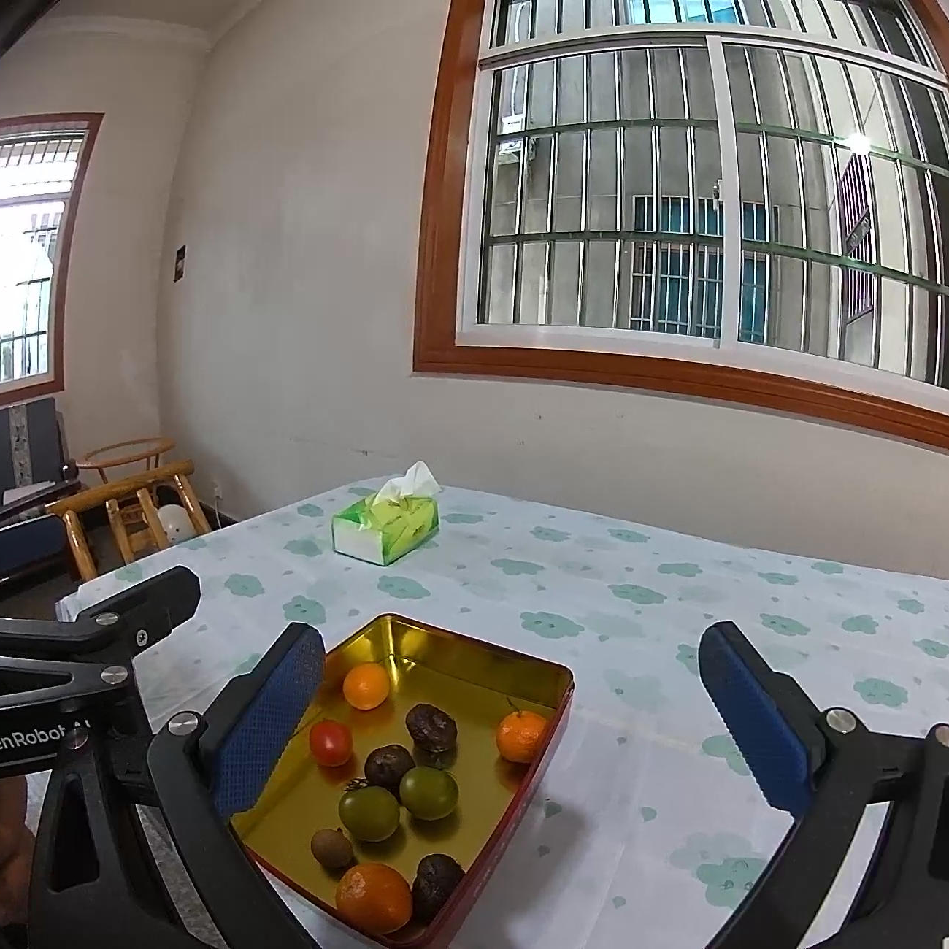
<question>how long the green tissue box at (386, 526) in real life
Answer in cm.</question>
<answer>16.8 centimetres</answer>
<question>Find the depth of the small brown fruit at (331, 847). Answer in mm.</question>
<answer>179 millimetres</answer>
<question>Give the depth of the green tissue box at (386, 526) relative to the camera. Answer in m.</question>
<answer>0.552 metres</answer>
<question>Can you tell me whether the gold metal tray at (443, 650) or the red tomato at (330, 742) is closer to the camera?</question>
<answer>the red tomato</answer>
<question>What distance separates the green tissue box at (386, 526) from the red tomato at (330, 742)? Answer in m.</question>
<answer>0.329 metres</answer>
